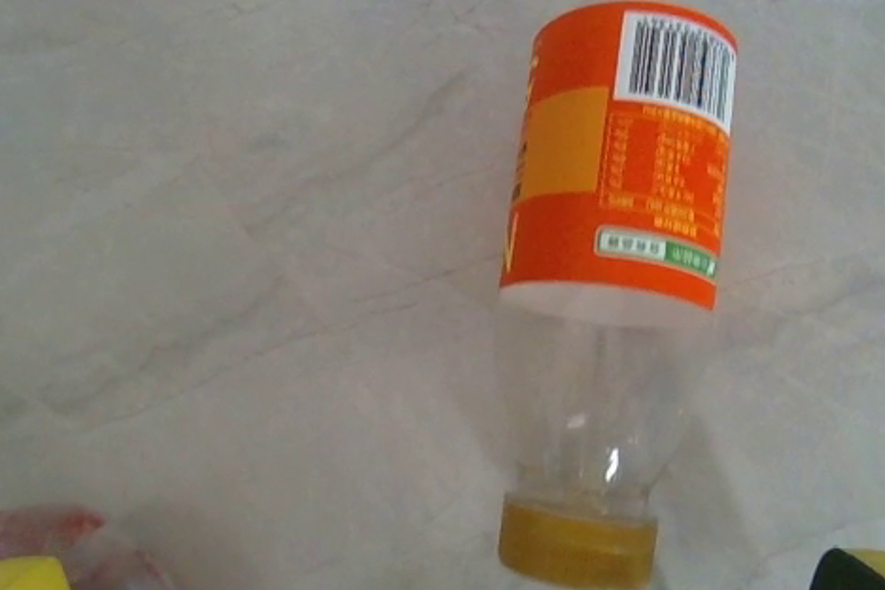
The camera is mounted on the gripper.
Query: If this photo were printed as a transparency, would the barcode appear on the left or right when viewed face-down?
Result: left
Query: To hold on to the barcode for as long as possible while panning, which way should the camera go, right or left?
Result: right
